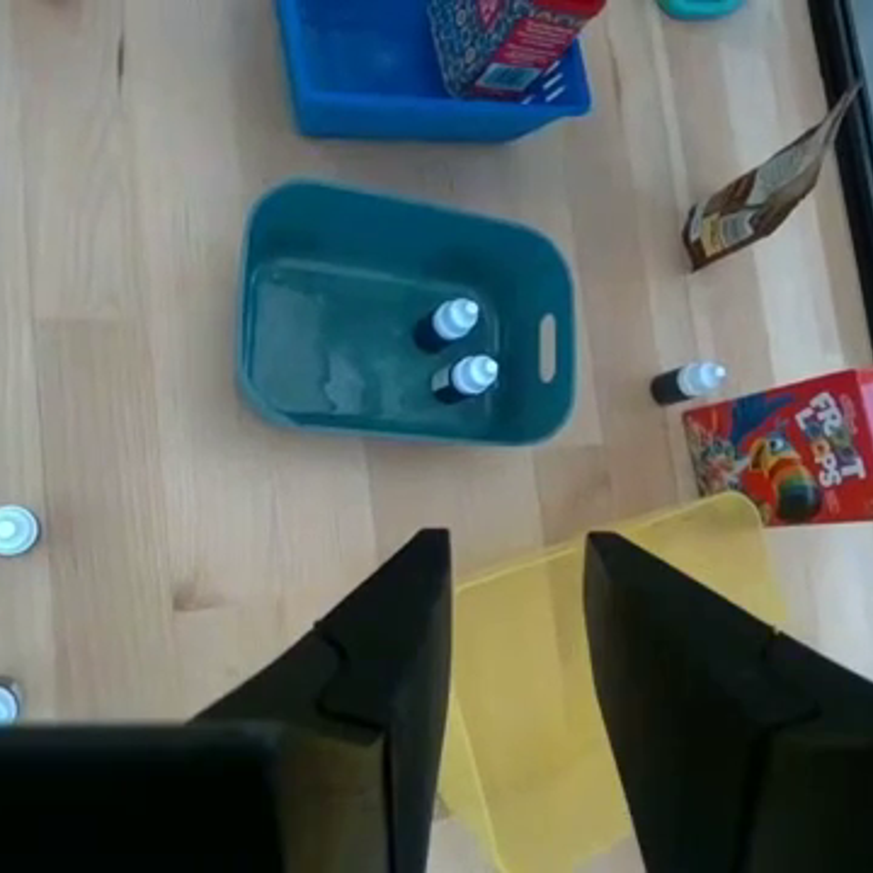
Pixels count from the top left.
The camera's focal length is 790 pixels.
If the image were rotated by two quarter turns, would the red carton located at <820, 447> sit on the right or left?
left
Sweeping sideways from the photo's centre, which direction gets you to the edge without ever passing the red carton located at <820, 447>, left or right?
left
